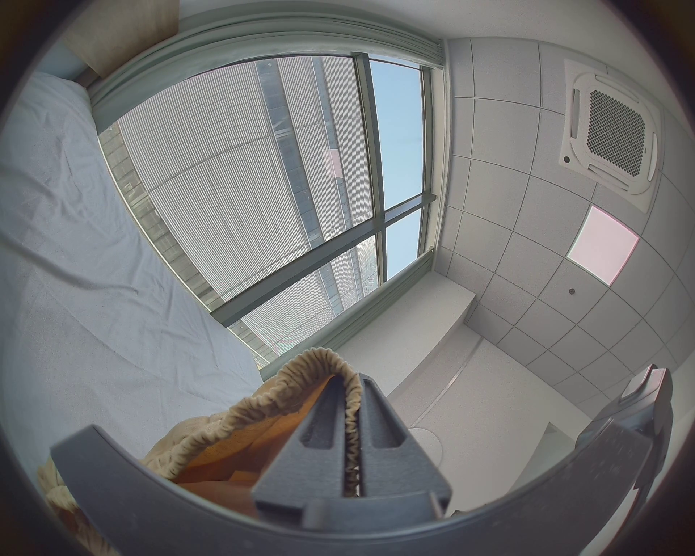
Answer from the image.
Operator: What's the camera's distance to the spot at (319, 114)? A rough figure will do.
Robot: 1.0 m
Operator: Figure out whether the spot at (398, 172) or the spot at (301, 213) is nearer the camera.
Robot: the spot at (301, 213)
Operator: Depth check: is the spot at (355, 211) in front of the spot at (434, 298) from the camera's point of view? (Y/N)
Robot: Y
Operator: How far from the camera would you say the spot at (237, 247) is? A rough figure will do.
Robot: 1.1 m
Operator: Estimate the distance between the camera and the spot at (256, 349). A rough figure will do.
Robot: 1.5 m
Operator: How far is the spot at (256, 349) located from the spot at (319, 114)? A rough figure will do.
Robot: 1.9 m
